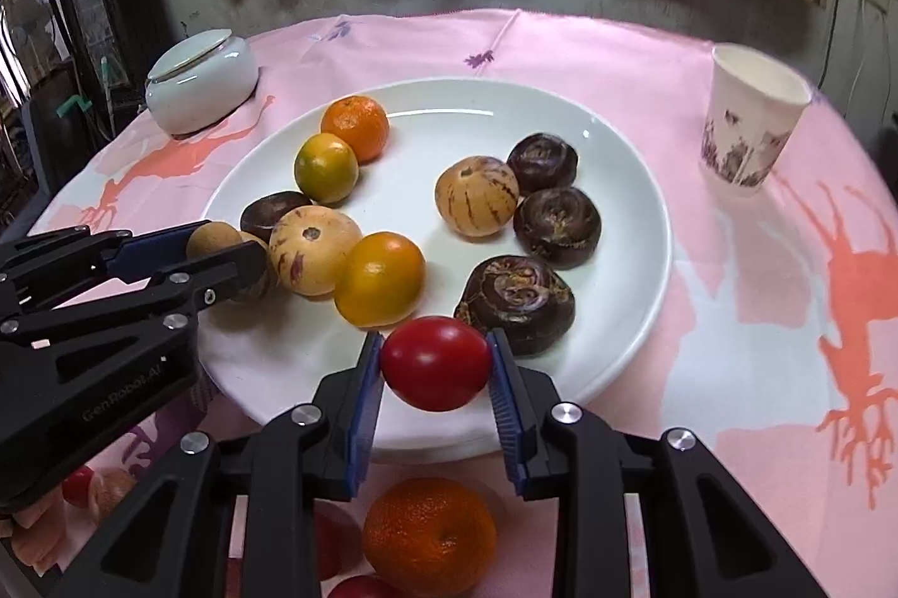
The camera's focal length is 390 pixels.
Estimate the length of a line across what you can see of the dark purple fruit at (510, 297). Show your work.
Actual span ≈ 4.5 cm
Opposite edges: (472, 272), (565, 333)
Apparent span = √((565 - 472)² + (333 - 272)²) = 111 px
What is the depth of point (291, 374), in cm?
15.7
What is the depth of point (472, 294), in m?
0.152
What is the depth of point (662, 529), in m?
0.046
